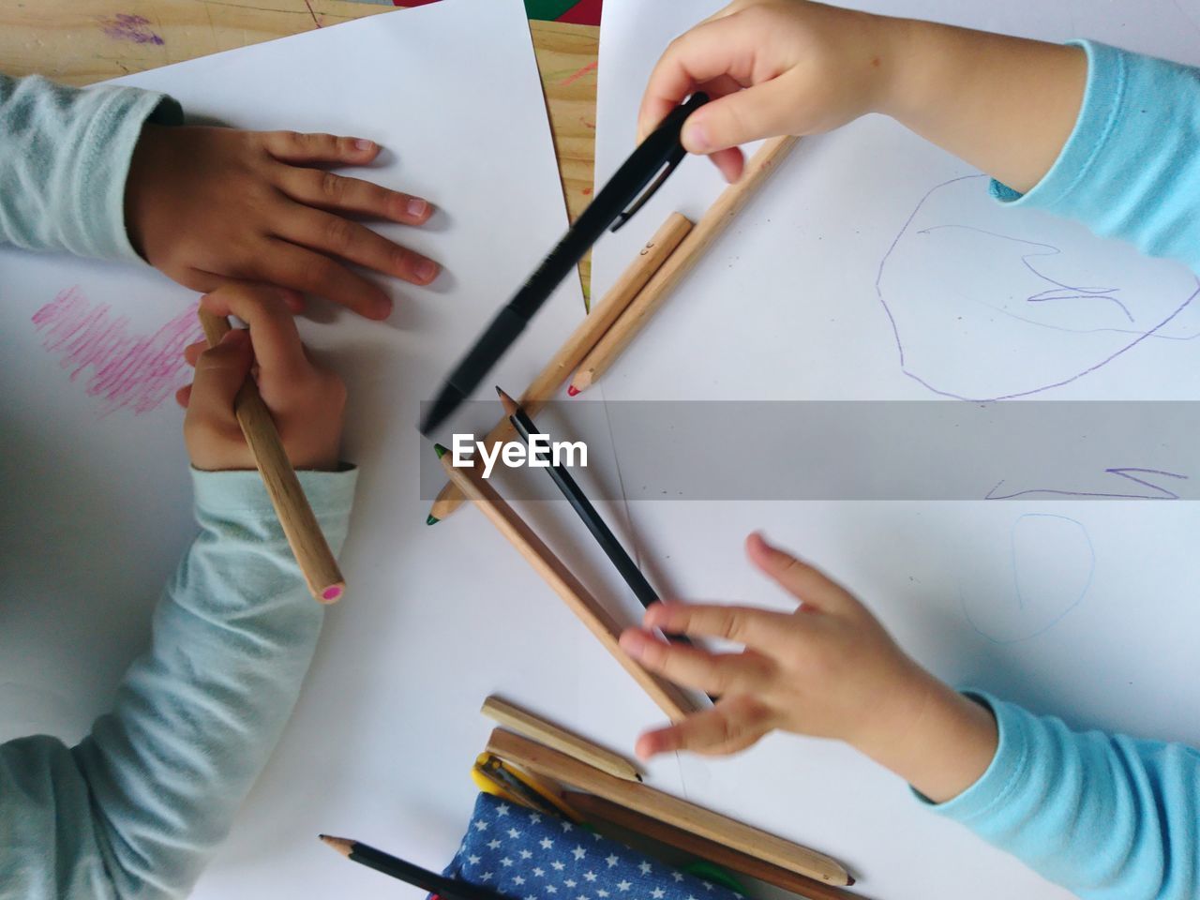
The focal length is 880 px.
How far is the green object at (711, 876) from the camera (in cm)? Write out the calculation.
Opposite edges: (683, 866), (746, 891)
Real span across the line of sight ≈ 3.7 cm
Apparent span = √((746 − 683)² + (891 − 866)²) = 68 px
Distance = focal length × real span / apparent span = 880 × 3.7 / 68 = 47.9 cm
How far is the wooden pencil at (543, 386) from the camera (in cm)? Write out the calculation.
Opposite edges: (686, 216), (430, 523)
Real span across the line of sight ≈ 21.0 cm
Apparent span = √((686 − 430)² + (523 − 216)²) = 400 px
Distance = focal length × real span / apparent span = 880 × 21.0 / 400 = 46.2 cm
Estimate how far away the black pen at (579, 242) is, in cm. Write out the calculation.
Opposite edges: (708, 99), (420, 429)
Real span across the line of sight ≈ 18.0 cm
Apparent span = √((708 − 420)² + (429 − 99)²) = 438 px
Distance = focal length × real span / apparent span = 880 × 18.0 / 438 = 36.2 cm
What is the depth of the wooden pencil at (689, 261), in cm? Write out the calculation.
Opposite edges: (785, 137), (570, 395)
Real span across the line of sight ≈ 17.5 cm
Apparent span = √((785 − 570)² + (395 − 137)²) = 336 px
Distance = focal length × real span / apparent span = 880 × 17.5 / 336 = 45.8 cm
